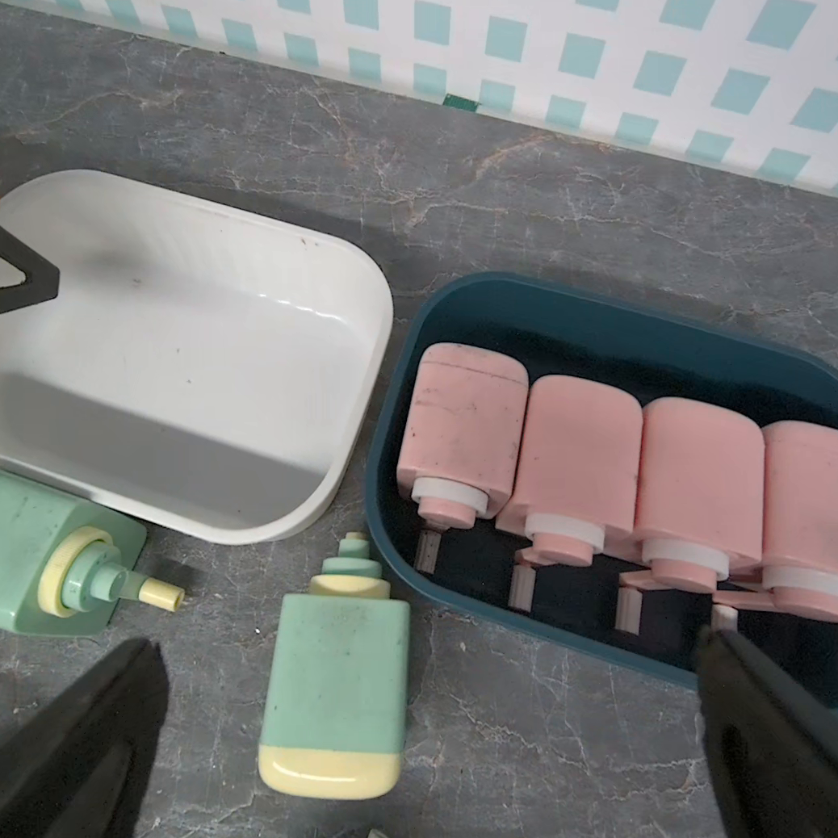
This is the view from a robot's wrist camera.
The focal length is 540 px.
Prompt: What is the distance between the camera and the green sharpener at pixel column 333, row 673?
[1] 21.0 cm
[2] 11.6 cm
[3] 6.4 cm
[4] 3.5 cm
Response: 1

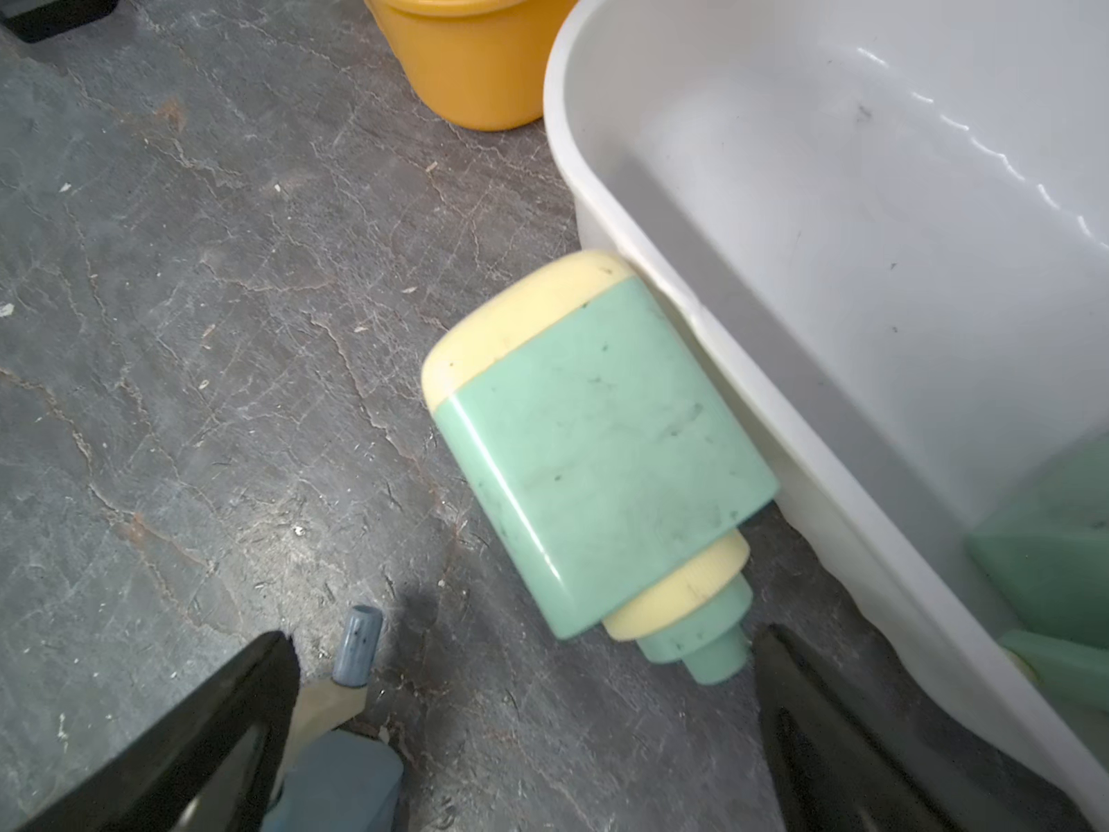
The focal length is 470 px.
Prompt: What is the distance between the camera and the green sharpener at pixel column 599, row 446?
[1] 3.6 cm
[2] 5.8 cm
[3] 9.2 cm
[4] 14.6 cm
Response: 3

